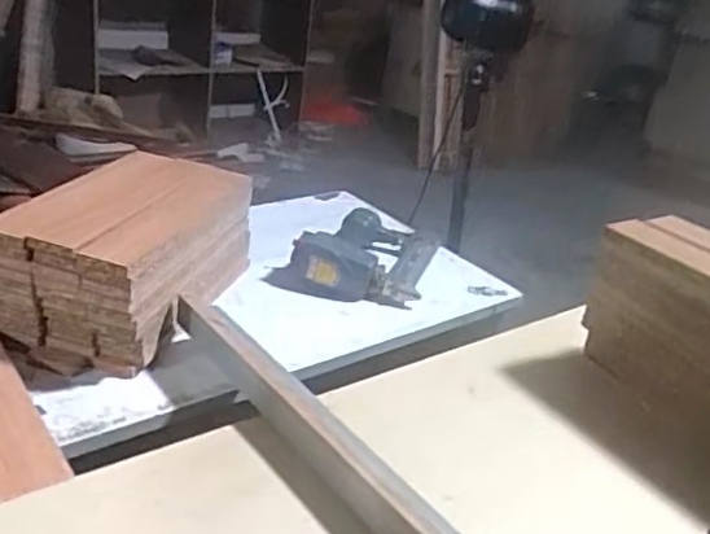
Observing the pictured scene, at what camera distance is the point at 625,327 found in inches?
29.86

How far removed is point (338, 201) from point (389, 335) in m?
0.372

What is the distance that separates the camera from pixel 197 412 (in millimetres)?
720

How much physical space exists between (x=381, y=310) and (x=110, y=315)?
0.352m

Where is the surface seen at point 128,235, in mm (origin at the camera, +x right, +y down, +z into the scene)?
(-225, -32, 728)

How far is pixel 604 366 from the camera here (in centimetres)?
78.9

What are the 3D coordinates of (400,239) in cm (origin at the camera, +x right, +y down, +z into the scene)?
(6.9, -4.2, 110.0)

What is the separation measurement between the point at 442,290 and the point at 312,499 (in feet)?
1.499

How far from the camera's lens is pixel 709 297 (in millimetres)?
660

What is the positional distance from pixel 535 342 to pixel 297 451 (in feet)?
1.160

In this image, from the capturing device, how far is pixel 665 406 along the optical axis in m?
0.717

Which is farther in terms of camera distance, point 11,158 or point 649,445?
point 11,158

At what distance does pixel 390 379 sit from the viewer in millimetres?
757

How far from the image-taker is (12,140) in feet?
8.698

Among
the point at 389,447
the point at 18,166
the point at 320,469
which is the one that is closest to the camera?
the point at 320,469

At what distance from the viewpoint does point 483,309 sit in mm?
978

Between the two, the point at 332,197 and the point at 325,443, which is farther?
the point at 332,197

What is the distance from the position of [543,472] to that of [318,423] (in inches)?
7.66

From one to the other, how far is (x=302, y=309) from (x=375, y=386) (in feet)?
0.638

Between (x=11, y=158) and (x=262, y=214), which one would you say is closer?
(x=262, y=214)

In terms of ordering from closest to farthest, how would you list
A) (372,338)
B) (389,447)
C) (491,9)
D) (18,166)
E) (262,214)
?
(389,447) → (372,338) → (262,214) → (491,9) → (18,166)

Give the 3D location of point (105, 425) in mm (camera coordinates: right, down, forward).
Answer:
(-230, 146, 673)

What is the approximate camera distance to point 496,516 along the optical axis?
59.7 centimetres
